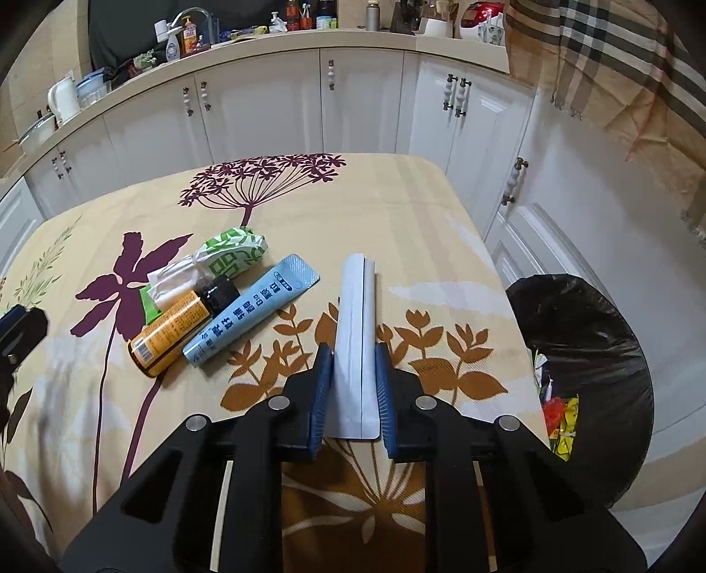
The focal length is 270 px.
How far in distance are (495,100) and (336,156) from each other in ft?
1.593

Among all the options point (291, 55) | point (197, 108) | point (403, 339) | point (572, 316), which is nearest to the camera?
point (403, 339)

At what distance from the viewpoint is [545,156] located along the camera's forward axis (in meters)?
0.374

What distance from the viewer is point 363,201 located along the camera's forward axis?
20.7 centimetres

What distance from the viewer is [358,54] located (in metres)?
0.674

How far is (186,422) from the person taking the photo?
62mm

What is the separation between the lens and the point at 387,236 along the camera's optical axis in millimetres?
180

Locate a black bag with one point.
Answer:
[587, 353]

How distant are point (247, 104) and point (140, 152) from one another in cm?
47.9

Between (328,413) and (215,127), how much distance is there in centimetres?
103.5

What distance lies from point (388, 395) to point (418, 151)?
1.029m

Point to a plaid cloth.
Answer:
[618, 71]

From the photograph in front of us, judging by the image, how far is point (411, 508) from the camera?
0.270ft

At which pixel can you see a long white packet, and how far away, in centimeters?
[355, 326], 12.5 centimeters

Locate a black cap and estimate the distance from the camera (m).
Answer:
[220, 293], 0.132 m

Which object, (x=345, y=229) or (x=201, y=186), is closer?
(x=345, y=229)

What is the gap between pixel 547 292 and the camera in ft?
0.867

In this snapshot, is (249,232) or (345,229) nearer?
(249,232)

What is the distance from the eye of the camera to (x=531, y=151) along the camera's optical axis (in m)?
0.407

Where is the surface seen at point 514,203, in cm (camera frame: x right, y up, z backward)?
(34.7, 17.5, -50.0)

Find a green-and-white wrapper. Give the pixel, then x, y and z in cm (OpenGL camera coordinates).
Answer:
(220,260), at (-7.5, 1.3, -14.0)

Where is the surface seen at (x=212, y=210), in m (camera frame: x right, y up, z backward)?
(-0.123, 0.064, -0.206)

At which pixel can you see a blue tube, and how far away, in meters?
(251, 318), 0.130 meters
